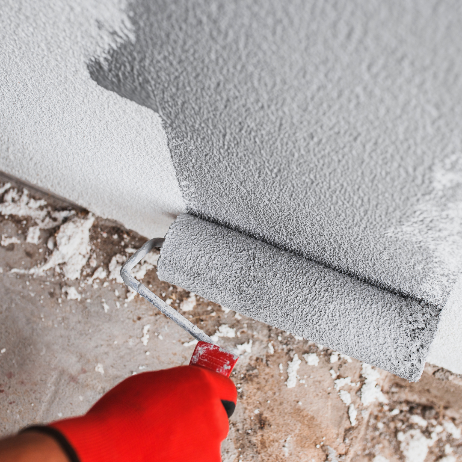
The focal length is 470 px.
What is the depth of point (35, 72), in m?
0.334
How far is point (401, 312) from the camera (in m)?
0.352
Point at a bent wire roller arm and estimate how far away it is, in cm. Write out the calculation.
Position in the image: (152, 295)
Edge pixels: (132, 255), (208, 342)
Size in the image = sqrt((208 - 132)^2 + (342 - 255)^2) = 116 px
Real size: about 10.1 cm
Depth = focal length * real size / size in the image = 470 * 10.1 / 116 = 40.9 cm
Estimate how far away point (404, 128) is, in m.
0.261
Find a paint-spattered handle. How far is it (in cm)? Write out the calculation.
Position in the image: (214, 358)
Edge pixels: (194, 351), (234, 365)
Size in the image = sqrt((234 - 194)^2 + (365 - 351)^2) = 42 px
Real size: about 3.6 cm
Depth = focal length * real size / size in the image = 470 * 3.6 / 42 = 40.3 cm
